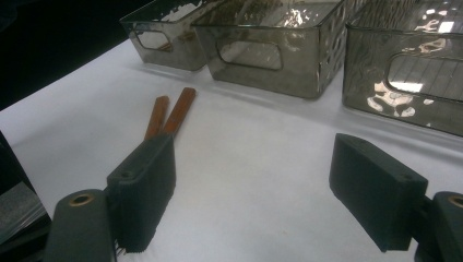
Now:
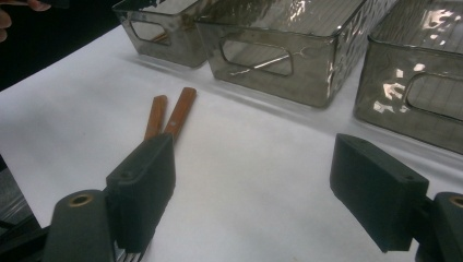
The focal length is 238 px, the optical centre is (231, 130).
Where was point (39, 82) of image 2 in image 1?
[52, 92]
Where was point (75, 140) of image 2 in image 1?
[83, 140]
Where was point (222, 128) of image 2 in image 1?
[219, 122]
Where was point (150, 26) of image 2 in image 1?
[154, 36]
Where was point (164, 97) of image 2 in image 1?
[166, 98]
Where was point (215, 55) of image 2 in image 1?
[213, 56]
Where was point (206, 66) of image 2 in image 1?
[206, 68]
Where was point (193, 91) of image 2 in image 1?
[193, 90]
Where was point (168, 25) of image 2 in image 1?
[170, 32]
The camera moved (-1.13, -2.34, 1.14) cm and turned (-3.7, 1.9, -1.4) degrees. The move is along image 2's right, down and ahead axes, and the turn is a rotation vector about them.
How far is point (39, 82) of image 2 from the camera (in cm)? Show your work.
Match in image 1: (52, 92)
Lens distortion: small
With the camera's turn undone = (52, 92) rotated by (3.7, -1.9, 1.4) degrees = (38, 70)
Shift in y = 70 - 82 = -12 px
Pixels from centre = 70 - 130 = -60 px
Depth = (focal length × move down - pixels from centre × move ahead) / shift = (238 × (-2.34) - (-60) × 1.14) / (-12) = (-556.92 - (-68.4)) / (-12) = -488.52 / (-12) = 40.7 cm
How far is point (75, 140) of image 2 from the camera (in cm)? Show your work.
Match in image 1: (83, 140)
Lens distortion: small
With the camera's turn undone = (83, 140) rotated by (3.7, -1.9, 1.4) degrees = (72, 121)
Shift in y = 121 - 140 = -19 px
Pixels from centre = 121 - 130 = -9 px
Depth = (focal length × move down - pixels from centre × move ahead) / shift = (238 × (-2.34) - (-9) × 1.14) / (-19) = (-556.92 - (-10.26)) / (-19) = -546.66 / (-19) = 28.8 cm
